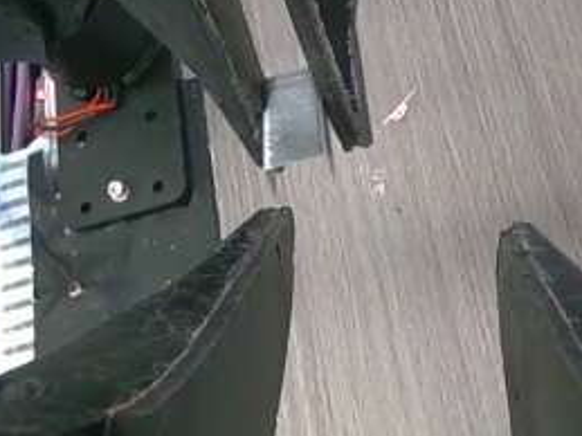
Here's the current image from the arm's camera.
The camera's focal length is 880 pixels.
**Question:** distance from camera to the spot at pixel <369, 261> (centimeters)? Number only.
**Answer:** 41.2

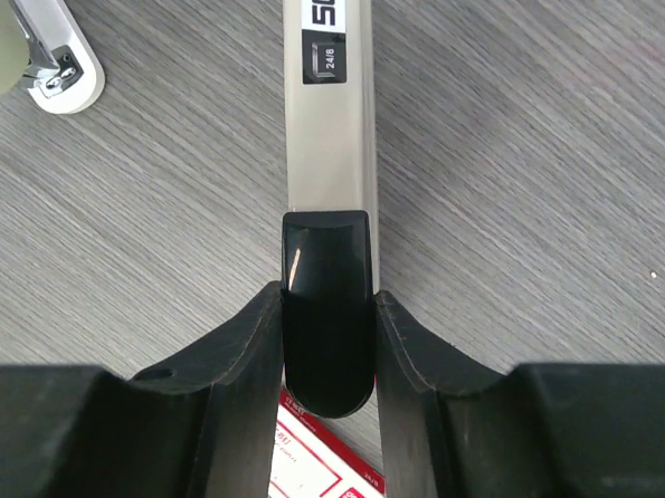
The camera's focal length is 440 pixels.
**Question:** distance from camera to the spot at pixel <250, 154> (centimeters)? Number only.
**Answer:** 17.7

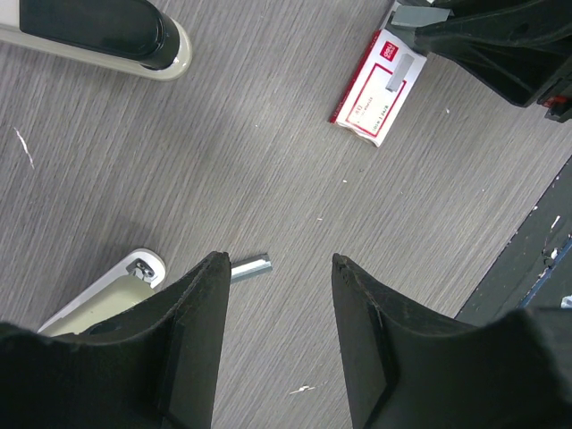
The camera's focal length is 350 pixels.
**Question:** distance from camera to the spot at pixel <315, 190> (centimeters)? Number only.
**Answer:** 26.5

